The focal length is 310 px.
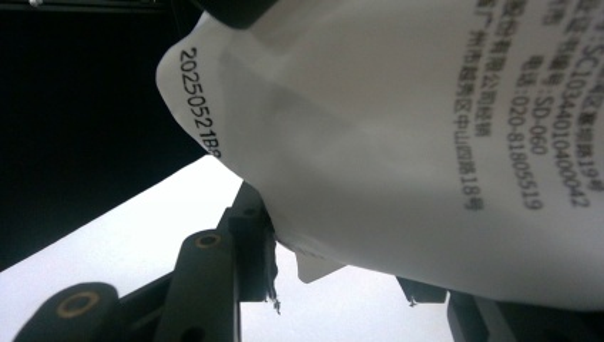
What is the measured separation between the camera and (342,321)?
210 millimetres

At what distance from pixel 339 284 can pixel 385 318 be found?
0.04 m

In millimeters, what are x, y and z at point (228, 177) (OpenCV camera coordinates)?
(-110, 10, 469)

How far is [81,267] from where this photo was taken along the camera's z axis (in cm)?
30.7

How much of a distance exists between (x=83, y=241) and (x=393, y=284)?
342 mm

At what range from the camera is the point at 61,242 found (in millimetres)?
355

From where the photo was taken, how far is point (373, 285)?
235mm

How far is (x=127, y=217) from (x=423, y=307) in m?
0.36

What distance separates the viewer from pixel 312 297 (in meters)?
0.23

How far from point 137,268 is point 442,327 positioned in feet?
0.87

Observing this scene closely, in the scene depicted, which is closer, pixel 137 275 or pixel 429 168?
pixel 429 168

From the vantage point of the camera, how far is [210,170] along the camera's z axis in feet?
1.67

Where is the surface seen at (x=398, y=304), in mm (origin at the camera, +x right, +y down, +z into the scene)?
(68, 94, 216)

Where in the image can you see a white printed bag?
(398, 143)

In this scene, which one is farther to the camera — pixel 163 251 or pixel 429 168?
pixel 163 251

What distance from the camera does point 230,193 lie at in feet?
1.38

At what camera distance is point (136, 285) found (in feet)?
0.89
